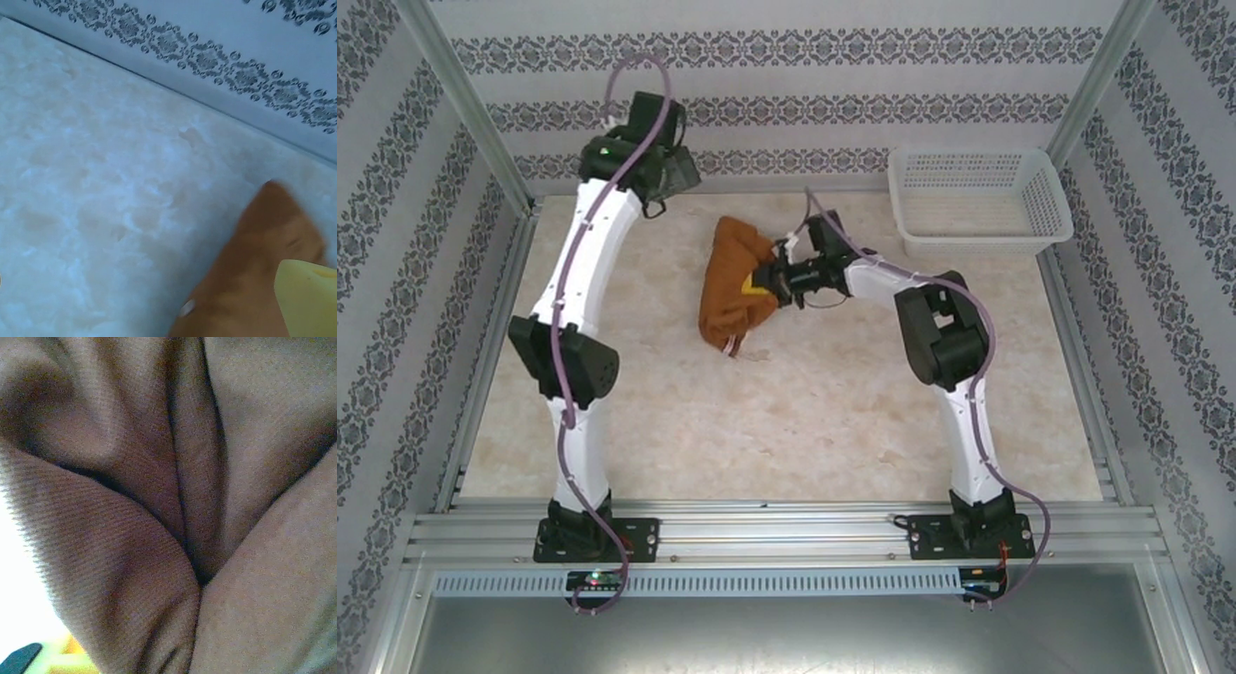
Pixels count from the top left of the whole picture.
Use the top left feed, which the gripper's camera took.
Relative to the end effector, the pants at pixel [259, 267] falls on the right.
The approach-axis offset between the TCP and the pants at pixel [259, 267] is 133 mm.
